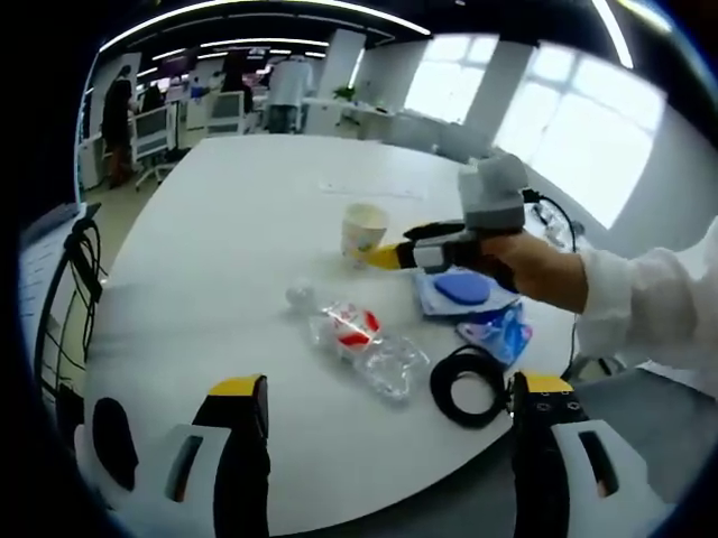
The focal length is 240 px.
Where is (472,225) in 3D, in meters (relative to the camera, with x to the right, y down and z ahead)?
(0.092, -0.051, 0.225)

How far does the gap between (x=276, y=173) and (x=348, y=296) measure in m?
0.44

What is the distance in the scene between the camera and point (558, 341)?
1.254 ft

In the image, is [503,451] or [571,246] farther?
[571,246]

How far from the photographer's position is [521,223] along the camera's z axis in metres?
0.20

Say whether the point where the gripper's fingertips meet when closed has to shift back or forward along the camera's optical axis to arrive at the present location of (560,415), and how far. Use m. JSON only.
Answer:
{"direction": "back", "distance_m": 0.067}

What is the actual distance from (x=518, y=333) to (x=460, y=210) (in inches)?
18.05

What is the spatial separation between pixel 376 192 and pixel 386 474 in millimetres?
597

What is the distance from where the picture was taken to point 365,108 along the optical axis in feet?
9.08

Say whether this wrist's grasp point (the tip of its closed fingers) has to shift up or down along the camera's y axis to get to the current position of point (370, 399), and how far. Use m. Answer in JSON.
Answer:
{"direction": "down", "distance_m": 0.080}

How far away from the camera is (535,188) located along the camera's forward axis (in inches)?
82.12

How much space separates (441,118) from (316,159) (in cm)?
347.8

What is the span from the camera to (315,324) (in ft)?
0.91

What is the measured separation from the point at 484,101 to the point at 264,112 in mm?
2833

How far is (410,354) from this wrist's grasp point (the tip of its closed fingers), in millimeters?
124

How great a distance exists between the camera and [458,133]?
6.946ft

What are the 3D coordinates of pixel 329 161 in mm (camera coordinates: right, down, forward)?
(-170, -367, 687)

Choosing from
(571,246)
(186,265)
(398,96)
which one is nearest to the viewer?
(186,265)

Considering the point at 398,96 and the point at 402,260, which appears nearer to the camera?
the point at 402,260

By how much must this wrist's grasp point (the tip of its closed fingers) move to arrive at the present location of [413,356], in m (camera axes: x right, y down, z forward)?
(0.036, 0.035, 0.117)

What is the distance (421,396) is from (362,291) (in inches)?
6.45

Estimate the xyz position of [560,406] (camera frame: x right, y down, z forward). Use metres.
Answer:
(0.068, 0.050, 0.062)

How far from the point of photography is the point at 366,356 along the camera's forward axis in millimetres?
220

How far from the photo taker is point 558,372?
0.32 meters

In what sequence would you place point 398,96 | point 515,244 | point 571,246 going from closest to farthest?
point 515,244 < point 571,246 < point 398,96

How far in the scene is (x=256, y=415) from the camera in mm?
69

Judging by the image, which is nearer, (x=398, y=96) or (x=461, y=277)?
(x=461, y=277)
